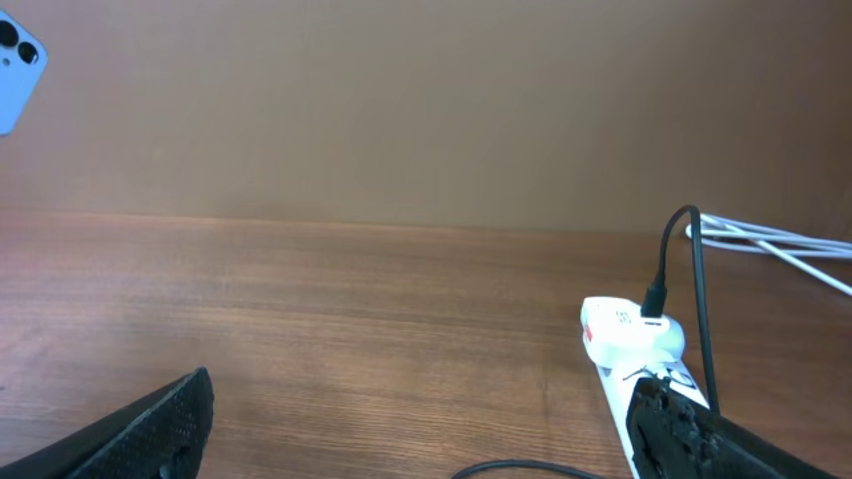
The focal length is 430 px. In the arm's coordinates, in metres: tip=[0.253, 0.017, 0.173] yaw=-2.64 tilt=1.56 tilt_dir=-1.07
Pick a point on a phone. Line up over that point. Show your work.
Phone: pixel (21, 48)
Where the gripper would land: below the picture
Gap right in the picture ≈ -0.220 m
Gap up in the picture ≈ 0.183 m
Picture right, in the arm's axes = (cos(yaw), sin(yaw)) = (cos(-2.64), sin(-2.64)) = (-0.877, -0.481)
Picture up, in the arm's axes = (-sin(yaw), cos(yaw)) = (0.481, -0.877)
Move = gap right × picture right + gap up × picture up = -0.220 × (-0.877, -0.481) + 0.183 × (0.481, -0.877) = (0.281, -0.055) m
Target = tip + move = (0.253, 0.017) + (0.281, -0.055) = (0.534, -0.038) m
Distance to move = √(0.281² + (-0.055)²) = 0.286 m
Lined up to begin with (within 0.02 m)? 0.286 ≥ 0.02, so no
